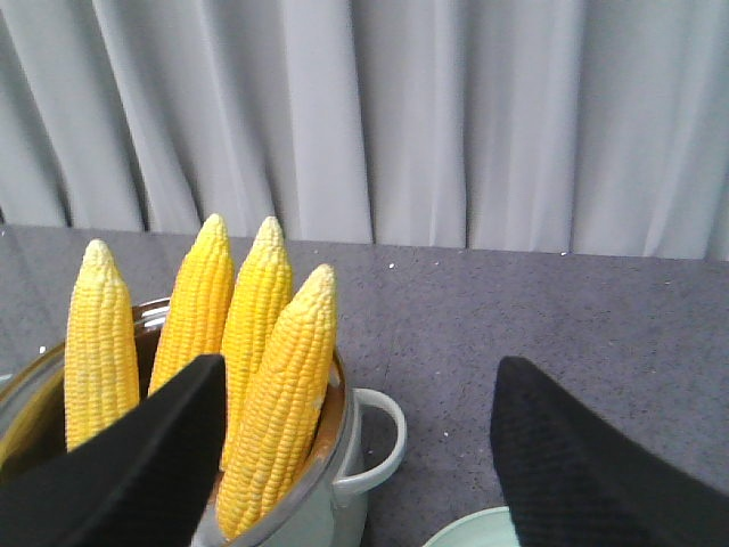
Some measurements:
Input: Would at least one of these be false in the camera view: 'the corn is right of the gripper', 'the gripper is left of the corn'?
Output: yes
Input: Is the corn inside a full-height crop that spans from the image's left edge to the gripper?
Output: yes
